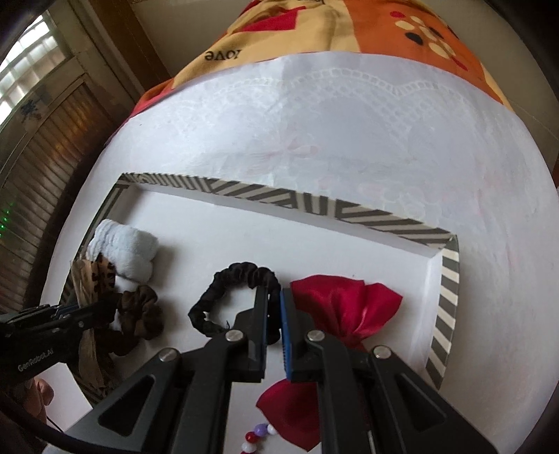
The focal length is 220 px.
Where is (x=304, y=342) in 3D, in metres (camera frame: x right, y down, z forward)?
(0.014, 0.041, 0.077)

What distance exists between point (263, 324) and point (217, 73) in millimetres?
282

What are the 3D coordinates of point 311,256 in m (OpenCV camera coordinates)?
(0.029, 0.012, 0.146)

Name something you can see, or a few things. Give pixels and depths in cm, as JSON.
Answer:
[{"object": "box", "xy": [384, 218], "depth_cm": 11.3}, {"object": "black scrunchie", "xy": [231, 290], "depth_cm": 14.9}]

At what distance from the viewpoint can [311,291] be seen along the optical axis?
0.123m

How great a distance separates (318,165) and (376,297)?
10.8 centimetres

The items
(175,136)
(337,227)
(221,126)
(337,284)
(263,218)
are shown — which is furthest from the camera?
(175,136)

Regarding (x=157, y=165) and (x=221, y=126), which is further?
(x=157, y=165)

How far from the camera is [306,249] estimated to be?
0.149 meters

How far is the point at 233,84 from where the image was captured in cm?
19.4

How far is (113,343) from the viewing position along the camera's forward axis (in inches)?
5.14

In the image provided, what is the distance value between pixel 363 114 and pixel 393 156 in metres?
0.046

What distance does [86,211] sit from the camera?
267 millimetres

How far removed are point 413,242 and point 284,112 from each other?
5.96 inches

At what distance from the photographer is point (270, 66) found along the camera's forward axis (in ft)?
0.583

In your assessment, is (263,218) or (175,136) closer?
(263,218)

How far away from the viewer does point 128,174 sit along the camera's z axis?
20.3 cm

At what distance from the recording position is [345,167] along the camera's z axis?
15.6 centimetres
